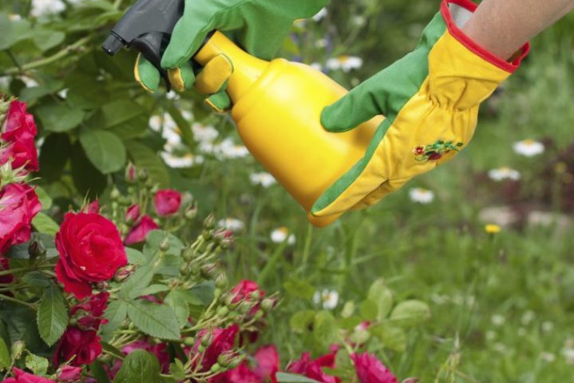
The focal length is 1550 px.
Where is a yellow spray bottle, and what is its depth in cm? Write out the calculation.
Position in the image: (259, 101)
Endpoints: (136, 2), (345, 170)
Size in the image = sqrt((345 - 136)^2 + (170 - 2)^2) = 268 px
Real size: about 23.4 cm
Distance from the camera = focal length * real size / size in the image = 1550 * 23.4 / 268 = 135.3 cm
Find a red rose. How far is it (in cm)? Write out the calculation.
Position in the image: (87, 252)
Endpoints: (77, 297), (96, 213)
Size in the image = sqrt((96 - 77)^2 + (297 - 213)^2) = 86 px
Real size: about 6.3 cm
Distance from the camera = focal length * real size / size in the image = 1550 * 6.3 / 86 = 113.5 cm
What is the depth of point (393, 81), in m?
1.313
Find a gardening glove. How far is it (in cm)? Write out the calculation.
Position in the image: (415, 110)
Endpoints: (316, 222), (476, 6)
Size in the image = sqrt((476 - 316)^2 + (222 - 6)^2) = 269 px
Real size: about 22.6 cm
Distance from the camera = focal length * real size / size in the image = 1550 * 22.6 / 269 = 130.2 cm
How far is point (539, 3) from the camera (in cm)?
124.1
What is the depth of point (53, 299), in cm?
117.5
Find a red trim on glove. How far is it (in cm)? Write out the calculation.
Position in the image: (472, 42)
Endpoints: (441, 4), (516, 69)
Size in the image = sqrt((516 - 441)^2 + (69 - 4)^2) = 99 px
Real size: about 8.1 cm
Distance from the camera = focal length * real size / size in the image = 1550 * 8.1 / 99 = 126.8 cm
